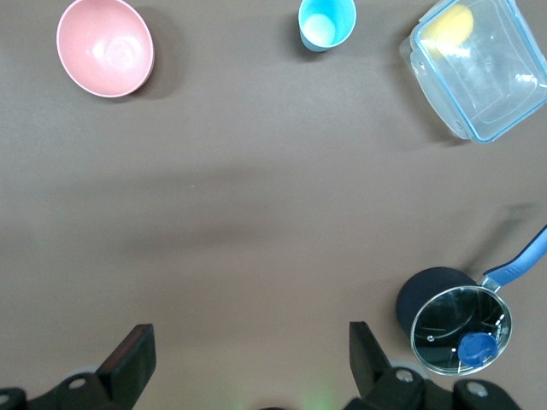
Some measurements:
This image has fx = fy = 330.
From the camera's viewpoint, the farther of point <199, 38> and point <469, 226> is point <469, 226>.
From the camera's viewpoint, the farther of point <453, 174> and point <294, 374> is point <294, 374>.
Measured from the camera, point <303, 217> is 587 mm away.
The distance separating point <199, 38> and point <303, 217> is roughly 338 mm.
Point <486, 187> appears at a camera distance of 582 mm.
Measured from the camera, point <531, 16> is 518 mm away.
